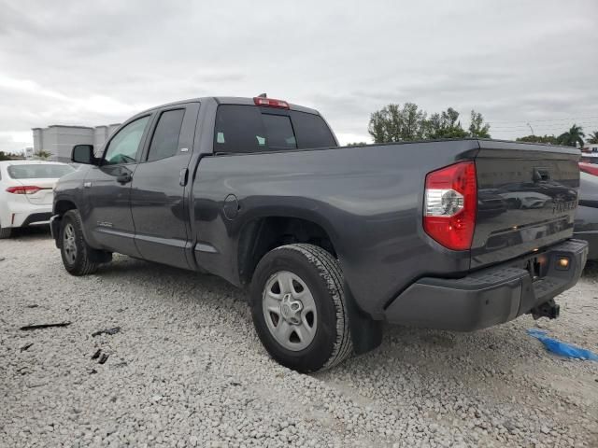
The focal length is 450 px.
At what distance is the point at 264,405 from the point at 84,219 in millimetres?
3460

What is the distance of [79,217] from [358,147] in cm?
388

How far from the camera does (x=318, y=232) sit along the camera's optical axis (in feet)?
9.75

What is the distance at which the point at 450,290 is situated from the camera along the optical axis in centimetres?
213

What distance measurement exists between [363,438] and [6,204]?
27.1 feet

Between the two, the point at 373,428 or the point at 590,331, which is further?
the point at 590,331

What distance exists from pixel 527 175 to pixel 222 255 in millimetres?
2030

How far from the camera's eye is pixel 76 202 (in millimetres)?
5129

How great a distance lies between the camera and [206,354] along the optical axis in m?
3.18

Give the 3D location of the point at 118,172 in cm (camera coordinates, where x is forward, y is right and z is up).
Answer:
(443, -176, 51)

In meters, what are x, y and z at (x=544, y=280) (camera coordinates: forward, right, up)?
(2.70, 1.46, -0.34)

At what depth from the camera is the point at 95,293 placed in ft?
15.3

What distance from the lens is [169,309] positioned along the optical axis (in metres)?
4.13

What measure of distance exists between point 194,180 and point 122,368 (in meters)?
1.41

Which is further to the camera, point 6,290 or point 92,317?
point 6,290

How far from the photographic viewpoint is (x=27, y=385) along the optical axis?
273cm

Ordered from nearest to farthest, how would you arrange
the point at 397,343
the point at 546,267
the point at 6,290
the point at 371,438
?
the point at 371,438, the point at 546,267, the point at 397,343, the point at 6,290

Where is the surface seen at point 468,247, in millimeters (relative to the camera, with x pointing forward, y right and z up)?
(2166, 808, -114)

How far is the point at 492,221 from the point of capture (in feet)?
7.47

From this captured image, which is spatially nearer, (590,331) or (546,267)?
(546,267)

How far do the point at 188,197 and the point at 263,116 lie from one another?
42.7 inches

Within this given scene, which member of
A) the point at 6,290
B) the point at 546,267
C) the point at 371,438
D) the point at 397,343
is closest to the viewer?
the point at 371,438

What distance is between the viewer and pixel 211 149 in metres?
3.58
